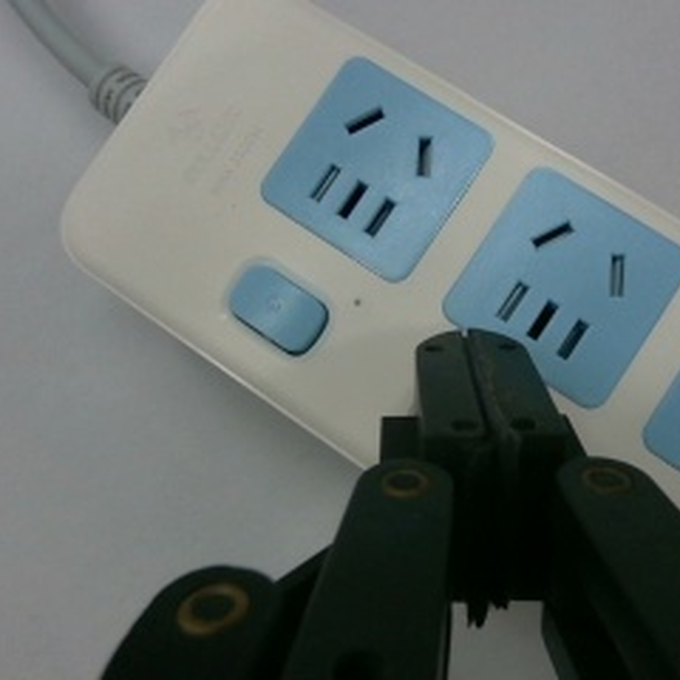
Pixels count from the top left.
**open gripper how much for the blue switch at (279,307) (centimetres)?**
1.1cm, roughly.

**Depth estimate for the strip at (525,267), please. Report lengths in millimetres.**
Approximately 113mm.

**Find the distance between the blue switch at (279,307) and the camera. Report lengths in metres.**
The blue switch at (279,307) sits about 0.115m away.

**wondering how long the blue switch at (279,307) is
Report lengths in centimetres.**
1.8cm.

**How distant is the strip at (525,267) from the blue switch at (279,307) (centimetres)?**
It's about 4.6cm.

